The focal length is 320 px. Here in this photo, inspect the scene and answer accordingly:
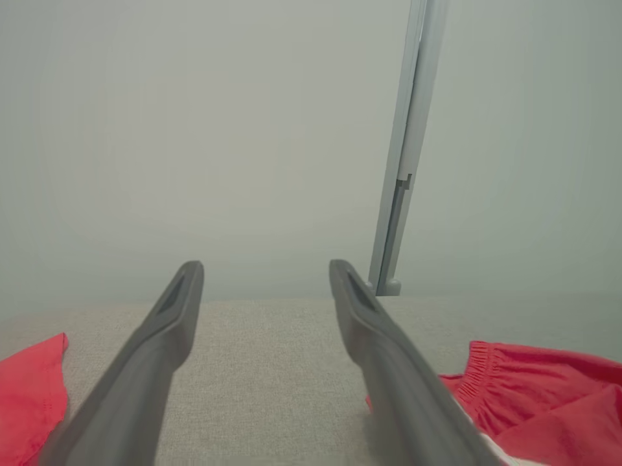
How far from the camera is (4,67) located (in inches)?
19.21

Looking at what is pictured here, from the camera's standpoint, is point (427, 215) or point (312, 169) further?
point (427, 215)

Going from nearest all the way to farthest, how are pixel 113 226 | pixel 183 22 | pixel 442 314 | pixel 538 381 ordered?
pixel 538 381
pixel 442 314
pixel 183 22
pixel 113 226

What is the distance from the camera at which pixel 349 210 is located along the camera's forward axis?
742 millimetres

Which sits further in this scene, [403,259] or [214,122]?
[403,259]

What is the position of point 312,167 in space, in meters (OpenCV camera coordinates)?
(0.002, -0.139, 0.688)

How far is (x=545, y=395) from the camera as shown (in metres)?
0.228

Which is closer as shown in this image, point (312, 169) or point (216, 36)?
point (216, 36)

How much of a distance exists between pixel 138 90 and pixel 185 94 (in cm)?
8.5

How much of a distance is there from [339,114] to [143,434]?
0.675 metres

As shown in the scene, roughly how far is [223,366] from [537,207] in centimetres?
85.8

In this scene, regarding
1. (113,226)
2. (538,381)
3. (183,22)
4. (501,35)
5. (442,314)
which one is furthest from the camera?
(501,35)

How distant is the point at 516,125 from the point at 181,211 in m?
0.758

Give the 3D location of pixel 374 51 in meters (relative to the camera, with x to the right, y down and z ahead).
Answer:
(0.121, -0.349, 0.640)

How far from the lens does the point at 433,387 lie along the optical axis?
0.211 feet

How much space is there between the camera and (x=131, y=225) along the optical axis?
0.633 meters

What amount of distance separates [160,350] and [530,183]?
37.09 inches

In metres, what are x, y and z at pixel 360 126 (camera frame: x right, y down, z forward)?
(0.101, -0.219, 0.683)

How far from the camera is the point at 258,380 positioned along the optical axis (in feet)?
0.984

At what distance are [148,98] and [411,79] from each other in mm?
517

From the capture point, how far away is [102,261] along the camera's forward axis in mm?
640

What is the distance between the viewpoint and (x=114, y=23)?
515mm

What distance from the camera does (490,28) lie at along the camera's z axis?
0.675m
